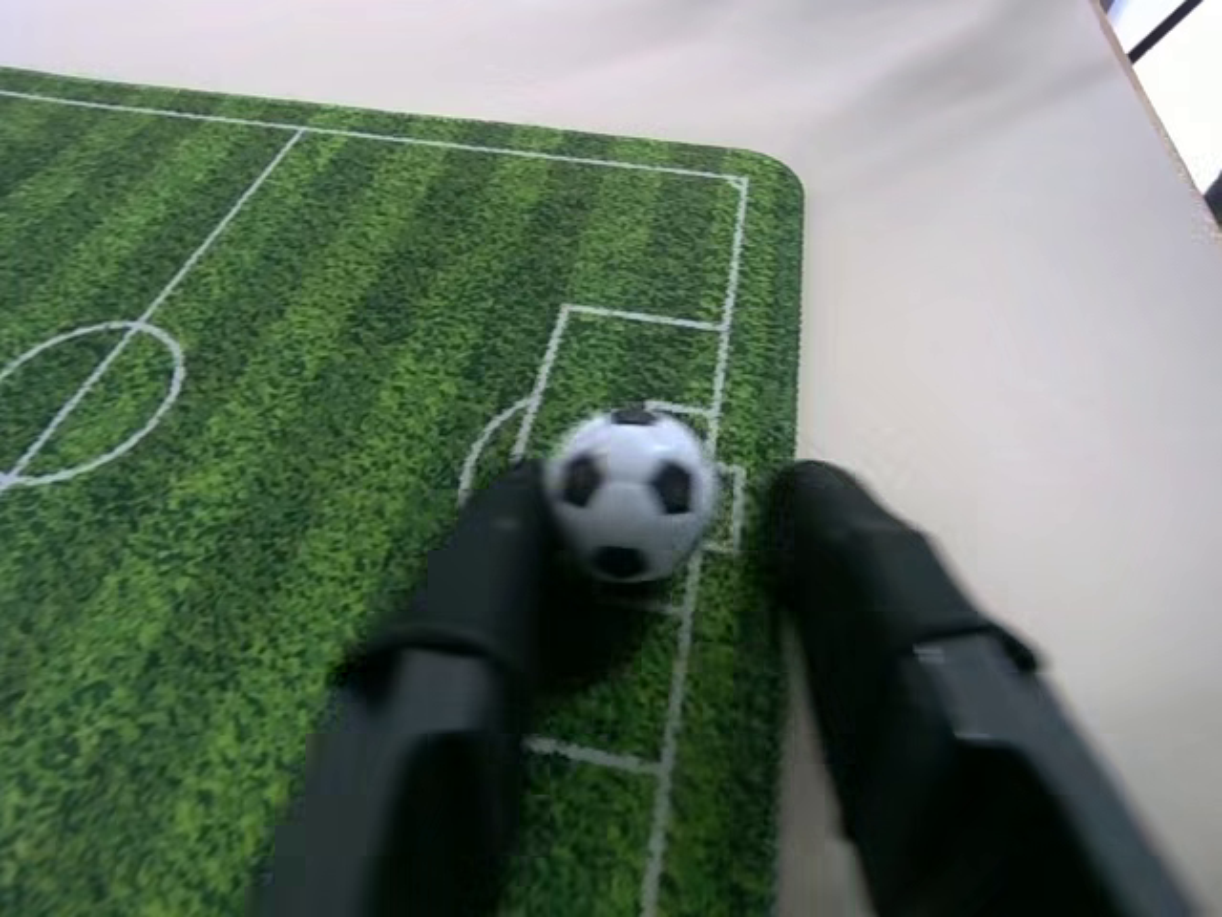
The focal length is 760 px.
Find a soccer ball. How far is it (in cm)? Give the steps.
Pixel: (631, 478)
Endpoints: (594, 417), (675, 568)
Apparent size = √((675 − 594)² + (568 − 417)²) = 171 px
True size ≈ 2.0 cm
Depth = focal length × true size / apparent size = 760 × 2.0 / 171 = 8.9 cm
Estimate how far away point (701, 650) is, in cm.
8.8
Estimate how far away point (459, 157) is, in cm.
17.0
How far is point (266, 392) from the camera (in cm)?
12.3
